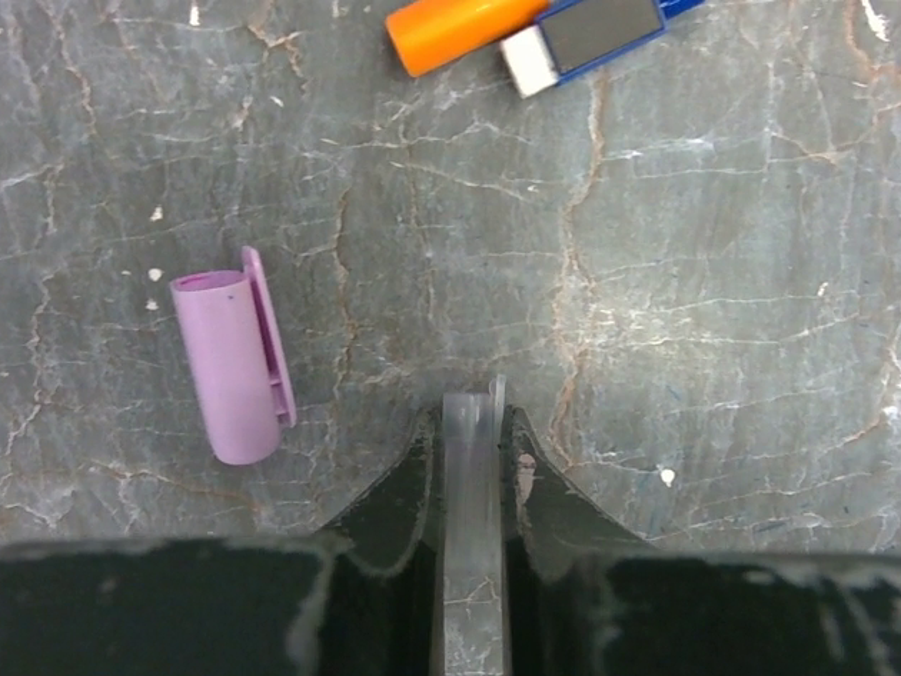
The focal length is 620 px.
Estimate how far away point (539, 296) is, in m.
0.143
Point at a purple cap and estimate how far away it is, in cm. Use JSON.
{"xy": [220, 299], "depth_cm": 12.0}
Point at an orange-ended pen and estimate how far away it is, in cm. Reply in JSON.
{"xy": [448, 32], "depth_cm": 11.7}
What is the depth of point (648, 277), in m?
0.142
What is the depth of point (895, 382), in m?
0.152
